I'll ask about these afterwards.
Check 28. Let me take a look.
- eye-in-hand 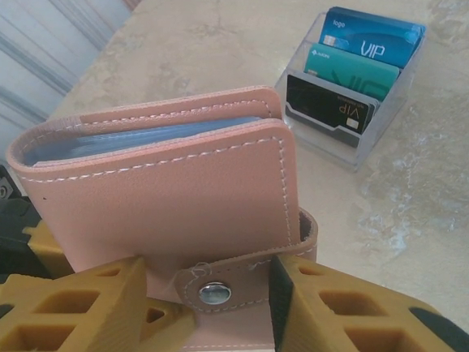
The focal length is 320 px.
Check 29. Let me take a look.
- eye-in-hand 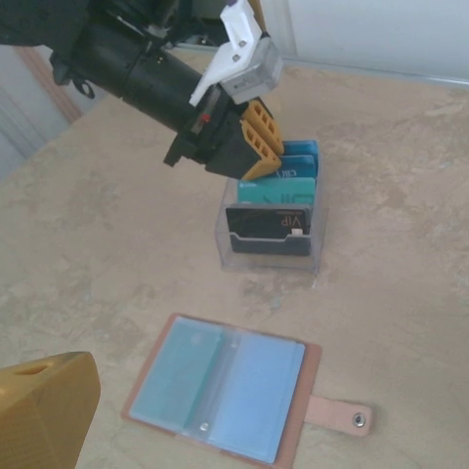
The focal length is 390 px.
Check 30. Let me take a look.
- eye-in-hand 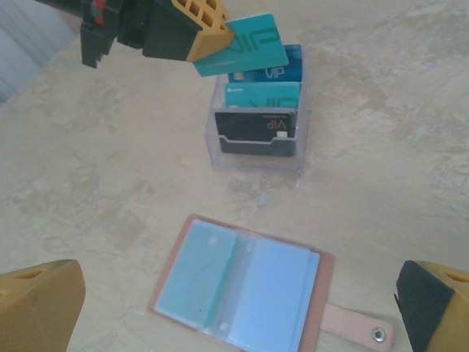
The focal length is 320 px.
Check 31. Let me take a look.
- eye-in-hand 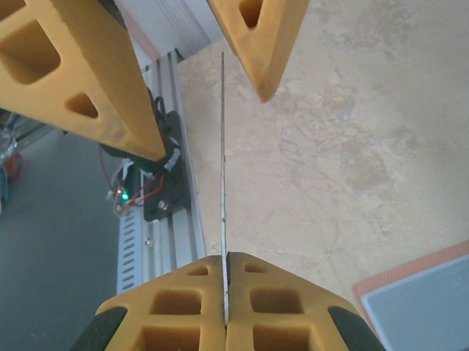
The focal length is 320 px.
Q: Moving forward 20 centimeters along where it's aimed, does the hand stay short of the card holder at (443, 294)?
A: no
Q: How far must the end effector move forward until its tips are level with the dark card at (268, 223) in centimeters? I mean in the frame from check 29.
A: It's 28.8 centimeters.
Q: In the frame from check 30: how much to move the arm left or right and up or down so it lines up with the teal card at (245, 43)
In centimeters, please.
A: It needs 0.2 centimeters right and 4.1 centimeters up.
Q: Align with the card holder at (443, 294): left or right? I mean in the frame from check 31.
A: Right, no doubt.
